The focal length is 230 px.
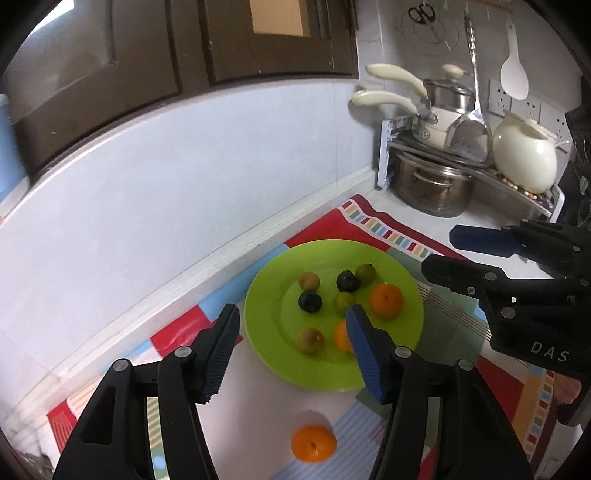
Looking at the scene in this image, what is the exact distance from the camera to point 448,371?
62 millimetres

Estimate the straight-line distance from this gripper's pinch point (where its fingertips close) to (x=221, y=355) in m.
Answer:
0.056

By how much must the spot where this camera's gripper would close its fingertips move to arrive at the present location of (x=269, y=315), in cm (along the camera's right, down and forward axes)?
(-2.9, 4.3, 13.1)

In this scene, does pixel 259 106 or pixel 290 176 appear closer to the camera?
pixel 259 106

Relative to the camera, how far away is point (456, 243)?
5.52 inches

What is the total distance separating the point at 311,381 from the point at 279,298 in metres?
0.117

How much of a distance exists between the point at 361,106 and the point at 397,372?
431mm

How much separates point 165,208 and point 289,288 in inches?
7.19

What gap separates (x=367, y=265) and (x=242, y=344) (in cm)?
18.4

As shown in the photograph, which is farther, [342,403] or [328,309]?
[328,309]

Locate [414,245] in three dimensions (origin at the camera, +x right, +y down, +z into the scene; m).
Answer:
(0.204, -0.009, 0.344)

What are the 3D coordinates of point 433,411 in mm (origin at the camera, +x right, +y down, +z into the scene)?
(146, 168, 158)

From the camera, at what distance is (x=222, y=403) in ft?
0.639

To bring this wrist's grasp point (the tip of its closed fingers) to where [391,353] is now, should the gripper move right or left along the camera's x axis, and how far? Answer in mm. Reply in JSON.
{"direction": "right", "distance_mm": 37}

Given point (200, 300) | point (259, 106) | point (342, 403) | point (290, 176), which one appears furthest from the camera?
point (290, 176)

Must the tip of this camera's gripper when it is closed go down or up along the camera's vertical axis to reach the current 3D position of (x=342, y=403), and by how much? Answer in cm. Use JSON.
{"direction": "down", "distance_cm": 11.9}

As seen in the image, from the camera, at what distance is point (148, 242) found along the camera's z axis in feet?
0.698

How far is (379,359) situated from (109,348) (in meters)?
0.307

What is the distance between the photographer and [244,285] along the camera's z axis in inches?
11.83

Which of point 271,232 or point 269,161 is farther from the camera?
point 271,232

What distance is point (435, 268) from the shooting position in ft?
0.373

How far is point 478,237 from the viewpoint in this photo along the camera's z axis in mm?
121

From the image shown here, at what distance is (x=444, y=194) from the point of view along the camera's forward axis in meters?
0.356

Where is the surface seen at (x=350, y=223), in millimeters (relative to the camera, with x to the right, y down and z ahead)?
(101, -49, 391)

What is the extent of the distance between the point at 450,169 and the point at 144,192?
0.457 meters

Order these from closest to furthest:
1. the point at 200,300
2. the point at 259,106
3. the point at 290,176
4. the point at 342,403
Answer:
the point at 342,403 → the point at 259,106 → the point at 200,300 → the point at 290,176

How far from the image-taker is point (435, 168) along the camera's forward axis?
330 millimetres
